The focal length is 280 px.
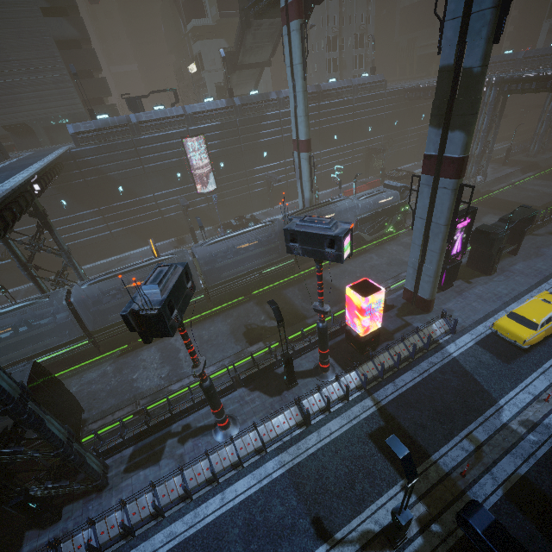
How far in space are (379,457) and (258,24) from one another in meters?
39.3

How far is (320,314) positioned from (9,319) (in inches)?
1151

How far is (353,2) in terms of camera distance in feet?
153

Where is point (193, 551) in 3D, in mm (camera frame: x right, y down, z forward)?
(-3145, 10523, 10539)

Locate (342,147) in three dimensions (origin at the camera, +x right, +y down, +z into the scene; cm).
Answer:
(1015, -1945, 4191)

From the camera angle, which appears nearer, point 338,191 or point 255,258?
point 255,258

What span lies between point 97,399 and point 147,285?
14644 millimetres

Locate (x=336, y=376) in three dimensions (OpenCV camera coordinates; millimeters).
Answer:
(3238, 5350, 14695)

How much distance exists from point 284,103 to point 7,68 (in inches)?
1227

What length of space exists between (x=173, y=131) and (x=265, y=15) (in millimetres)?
14322

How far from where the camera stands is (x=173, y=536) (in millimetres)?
10977

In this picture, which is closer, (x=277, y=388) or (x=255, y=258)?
(x=277, y=388)

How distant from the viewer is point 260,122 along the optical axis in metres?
34.9

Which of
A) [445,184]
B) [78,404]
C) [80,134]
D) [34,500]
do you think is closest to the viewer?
[34,500]

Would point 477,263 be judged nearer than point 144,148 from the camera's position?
Yes

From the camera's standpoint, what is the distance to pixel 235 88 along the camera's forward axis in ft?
129

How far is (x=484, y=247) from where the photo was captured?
2052cm

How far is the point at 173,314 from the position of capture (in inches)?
348

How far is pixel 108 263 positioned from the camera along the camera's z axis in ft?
107

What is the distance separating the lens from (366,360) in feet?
54.4

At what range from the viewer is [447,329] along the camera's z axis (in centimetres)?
1728

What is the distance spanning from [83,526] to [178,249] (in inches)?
1024

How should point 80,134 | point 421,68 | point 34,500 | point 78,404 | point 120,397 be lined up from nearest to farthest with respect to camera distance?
point 34,500
point 78,404
point 120,397
point 80,134
point 421,68
